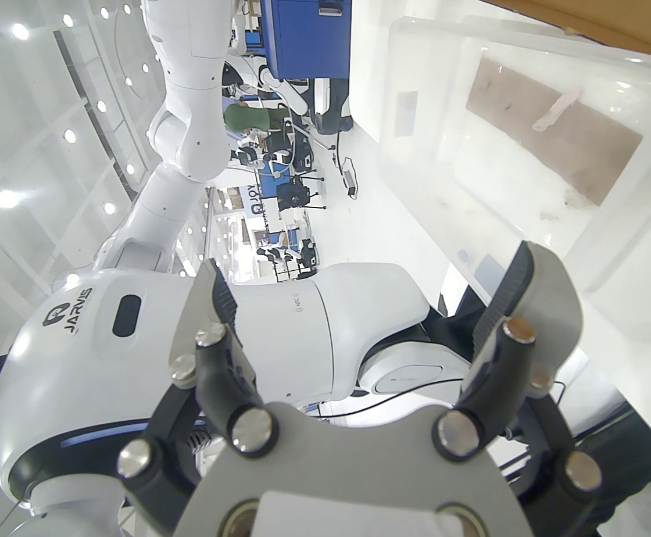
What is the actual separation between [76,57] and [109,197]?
6.922 feet

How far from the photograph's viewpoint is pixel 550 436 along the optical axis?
0.221 feet

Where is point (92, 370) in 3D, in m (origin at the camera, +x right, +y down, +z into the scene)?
(-0.255, 0.112, 0.322)

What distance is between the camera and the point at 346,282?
0.525m

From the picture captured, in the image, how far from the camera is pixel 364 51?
1.791ft

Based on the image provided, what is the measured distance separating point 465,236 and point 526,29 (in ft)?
0.793

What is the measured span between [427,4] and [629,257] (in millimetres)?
409

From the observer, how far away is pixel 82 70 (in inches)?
156.48

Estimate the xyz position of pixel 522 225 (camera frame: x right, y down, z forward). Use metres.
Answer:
(0.222, -0.048, 0.286)

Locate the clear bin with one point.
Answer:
(551, 36)

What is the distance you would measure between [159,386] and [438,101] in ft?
1.705

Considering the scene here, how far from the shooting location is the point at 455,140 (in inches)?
13.84

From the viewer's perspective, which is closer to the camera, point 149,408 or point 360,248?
point 149,408

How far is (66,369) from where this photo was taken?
0.313m

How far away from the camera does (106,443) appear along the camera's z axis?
32.1cm

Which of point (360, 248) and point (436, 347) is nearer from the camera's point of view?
point (436, 347)

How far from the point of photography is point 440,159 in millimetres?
391
